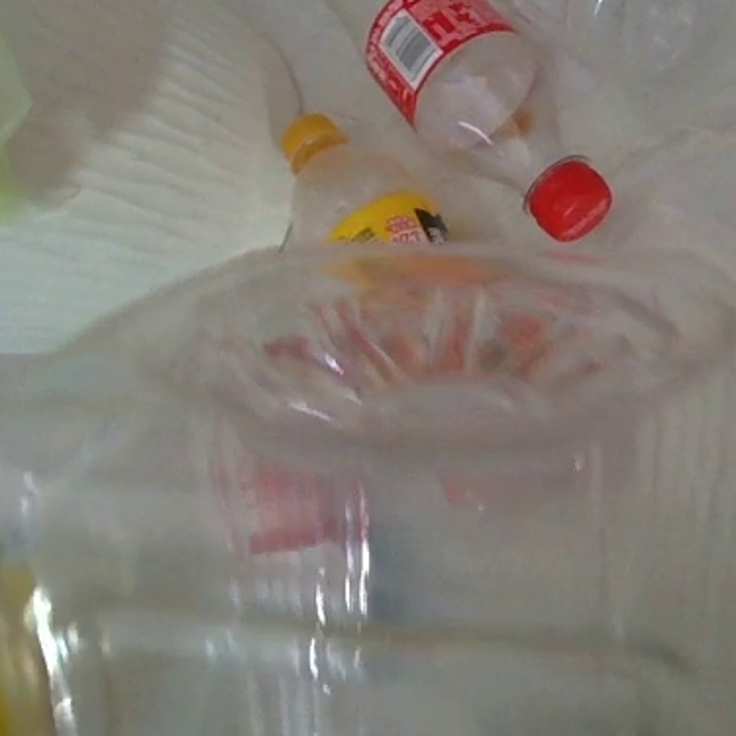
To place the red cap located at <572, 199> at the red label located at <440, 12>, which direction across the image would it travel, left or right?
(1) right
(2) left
(2)
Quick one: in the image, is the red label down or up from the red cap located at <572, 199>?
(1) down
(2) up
(2)
